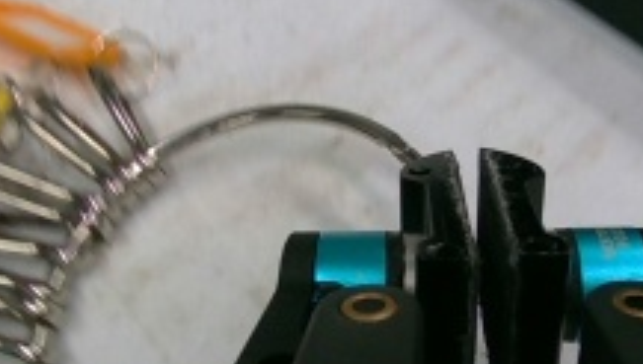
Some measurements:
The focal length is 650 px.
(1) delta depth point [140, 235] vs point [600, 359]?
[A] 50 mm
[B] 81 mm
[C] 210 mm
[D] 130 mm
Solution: B
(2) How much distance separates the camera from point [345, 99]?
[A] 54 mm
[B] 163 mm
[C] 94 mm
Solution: B
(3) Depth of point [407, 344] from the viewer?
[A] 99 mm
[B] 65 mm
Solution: B
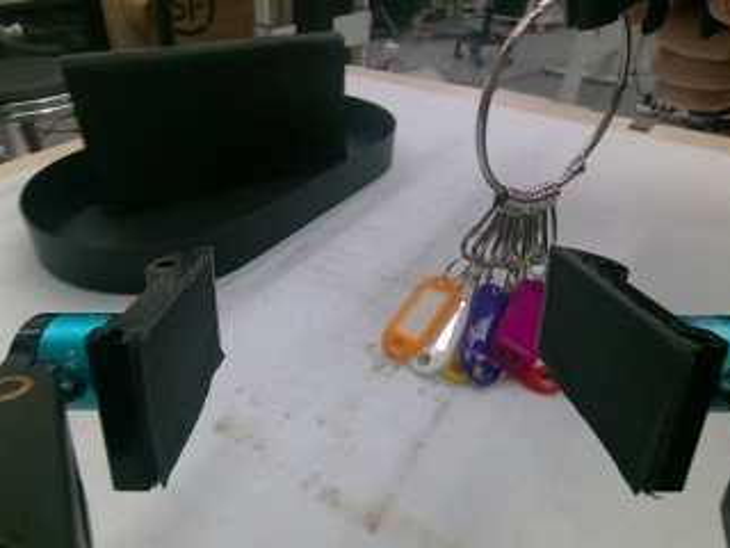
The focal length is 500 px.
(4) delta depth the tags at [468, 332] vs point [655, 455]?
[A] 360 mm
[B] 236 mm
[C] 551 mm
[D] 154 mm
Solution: D
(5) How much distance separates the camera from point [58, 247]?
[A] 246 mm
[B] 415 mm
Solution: A
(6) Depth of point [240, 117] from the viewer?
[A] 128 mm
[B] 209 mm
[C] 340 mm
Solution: C
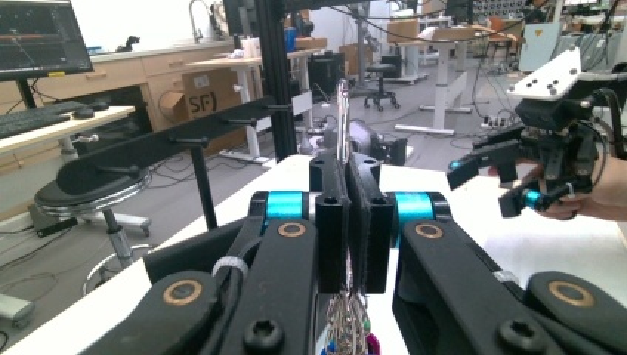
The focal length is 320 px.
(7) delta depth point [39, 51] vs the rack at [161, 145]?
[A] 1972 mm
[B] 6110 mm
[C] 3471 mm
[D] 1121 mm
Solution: D
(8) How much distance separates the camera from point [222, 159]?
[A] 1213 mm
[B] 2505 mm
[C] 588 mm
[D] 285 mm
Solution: B
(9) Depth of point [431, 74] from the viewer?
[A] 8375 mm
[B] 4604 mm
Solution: B
